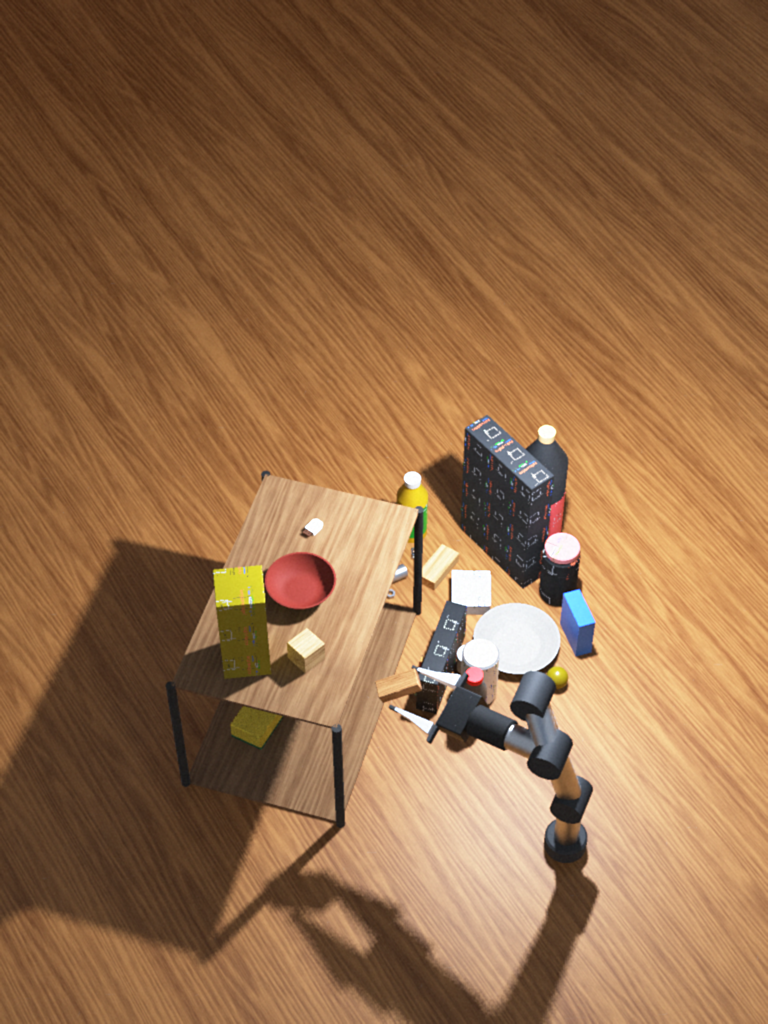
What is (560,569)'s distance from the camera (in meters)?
3.428

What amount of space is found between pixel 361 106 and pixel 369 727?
1.728m

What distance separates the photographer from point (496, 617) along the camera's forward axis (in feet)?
11.432

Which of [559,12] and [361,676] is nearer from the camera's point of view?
[361,676]

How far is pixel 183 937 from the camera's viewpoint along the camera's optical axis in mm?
3096

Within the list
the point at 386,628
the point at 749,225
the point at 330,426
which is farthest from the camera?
the point at 749,225

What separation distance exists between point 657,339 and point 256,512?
110.5cm

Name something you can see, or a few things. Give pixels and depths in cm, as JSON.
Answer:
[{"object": "bowl", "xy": [300, 580], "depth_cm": 317.8}]

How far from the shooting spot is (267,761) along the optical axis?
3301 millimetres

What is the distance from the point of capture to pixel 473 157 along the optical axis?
4.328 metres

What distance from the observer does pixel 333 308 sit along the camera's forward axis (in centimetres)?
401.9

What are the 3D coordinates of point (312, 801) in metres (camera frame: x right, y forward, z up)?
(-0.123, 3.250, -0.497)

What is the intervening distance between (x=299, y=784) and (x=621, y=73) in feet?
6.857

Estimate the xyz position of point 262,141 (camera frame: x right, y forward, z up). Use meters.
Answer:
(-0.280, 4.366, 0.854)

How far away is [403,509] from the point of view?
3.281m

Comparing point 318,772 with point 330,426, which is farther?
point 330,426

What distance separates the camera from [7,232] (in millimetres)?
4173

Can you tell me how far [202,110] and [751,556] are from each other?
68.46 inches
